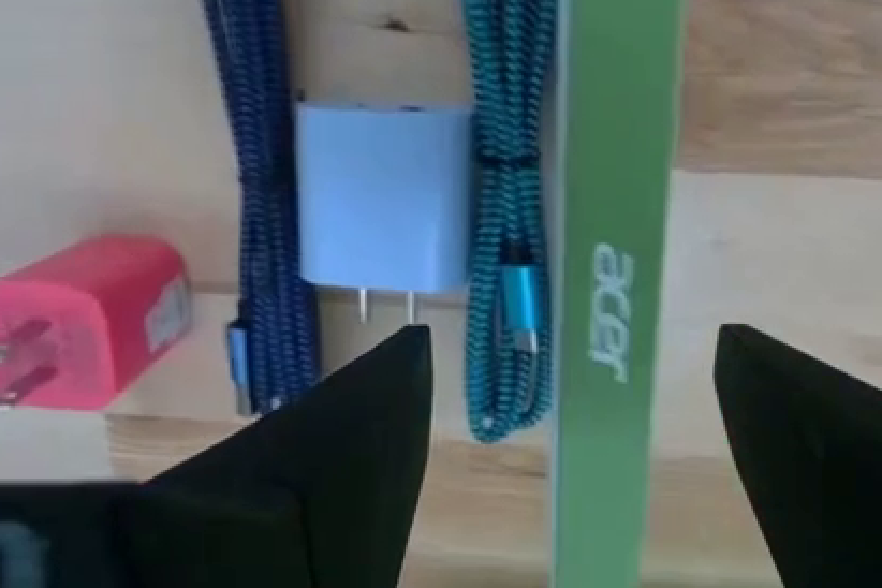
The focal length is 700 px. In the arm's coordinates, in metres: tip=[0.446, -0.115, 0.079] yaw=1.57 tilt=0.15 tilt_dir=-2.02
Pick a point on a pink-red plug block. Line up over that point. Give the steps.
Pink-red plug block: pixel (80, 320)
Spot straight below the gripper: (582, 355)
Error right in the picture: about -0.123 m
Error up in the picture: about -0.017 m, ignoring height (the point only appears above the landing spot because of the viewpoint)
Picture right, in the arm's axes = (cos(yaw), sin(yaw)) = (cos(1.57), sin(1.57)) = (0.001, 1.000)
Picture up, in the arm's axes = (-sin(yaw), cos(yaw)) = (-1.000, 0.001)
Move = error right * picture right + error up * picture up = -0.123 * (0.001, 1.000) + (-0.017) * (-1.000, 0.001) = (0.017, -0.123) m
Target = tip + move = (0.446, -0.115) + (0.017, -0.123) = (0.463, -0.238) m
Distance to move = sqrt(0.017^2 + (-0.123)^2) = 0.124 m
Lined up before moving (within 0.02 m)? 0.124 >= 0.02, so no
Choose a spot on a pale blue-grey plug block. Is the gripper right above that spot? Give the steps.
Pale blue-grey plug block: pixel (380, 196)
Spot straight below the gripper: (582, 355)
Error right in the picture: about -0.050 m
Error up in the picture: about 0.012 m
Picture right, in the arm's axes = (cos(yaw), sin(yaw)) = (cos(1.57), sin(1.57)) = (0.001, 1.000)
Picture up, in the arm's axes = (-sin(yaw), cos(yaw)) = (-1.000, 0.001)
Move = error right * picture right + error up * picture up = -0.050 * (0.001, 1.000) + 0.012 * (-1.000, 0.001) = (-0.012, -0.050) m
Target = tip + move = (0.446, -0.115) + (-0.012, -0.050) = (0.434, -0.165) m
Distance to move = sqrt((-0.012)^2 + (-0.050)^2) = 0.051 m
Lined up (within 0.02 m)? 0.051 >= 0.02, so no
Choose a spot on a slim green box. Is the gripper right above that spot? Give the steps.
Slim green box: pixel (619, 230)
Spot straight below the gripper: (582, 355)
Error right in the picture: about 0.005 m
Error up in the picture: about 0.021 m
Picture right, in the arm's axes = (cos(yaw), sin(yaw)) = (cos(1.57), sin(1.57)) = (0.001, 1.000)
Picture up, in the arm's axes = (-sin(yaw), cos(yaw)) = (-1.000, 0.001)
Move = error right * picture right + error up * picture up = 0.005 * (0.001, 1.000) + 0.021 * (-1.000, 0.001) = (-0.021, 0.005) m
Target = tip + move = (0.446, -0.115) + (-0.021, 0.005) = (0.425, -0.110) m
Distance to move = sqrt((-0.021)^2 + 0.005^2) = 0.022 m
Lined up (within 0.02 m)? 0.022 >= 0.02, so no
